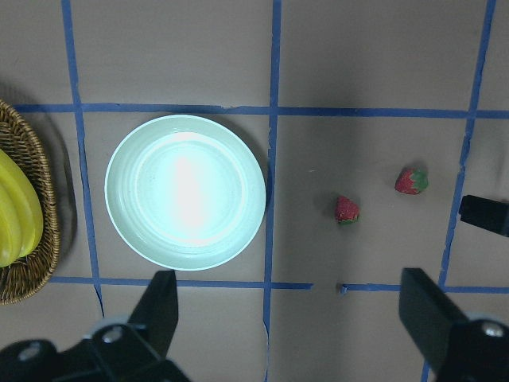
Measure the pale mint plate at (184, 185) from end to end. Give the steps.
Physical size ≈ 19.5 cm
Edges: (105, 192), (265, 192)
Size in pixels = 265 - 105 = 160 px
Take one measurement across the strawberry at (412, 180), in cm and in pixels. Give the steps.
Physical size ≈ 3.0 cm
Edges: (409, 193), (415, 169)
Size in pixels = sqrt((415 - 409)^2 + (193 - 169)^2) = 25 px
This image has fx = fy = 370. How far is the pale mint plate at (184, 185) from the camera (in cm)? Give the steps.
Depth = focal length * physical size / size in pixels = 370 * 19.5 / 160 = 45.1 cm
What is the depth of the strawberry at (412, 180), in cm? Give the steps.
Depth = focal length * physical size / size in pixels = 370 * 3.0 / 25 = 44.4 cm
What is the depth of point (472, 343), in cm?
9.6
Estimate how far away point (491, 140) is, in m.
0.455
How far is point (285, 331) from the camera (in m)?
0.534
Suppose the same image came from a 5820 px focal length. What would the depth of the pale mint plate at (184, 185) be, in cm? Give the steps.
Depth = focal length * physical size / size in pixels = 5820 * 19.5 / 160 = 709.3 cm
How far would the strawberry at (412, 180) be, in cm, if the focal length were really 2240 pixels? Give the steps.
Depth = focal length * physical size / size in pixels = 2240 * 3.0 / 25 = 268.8 cm
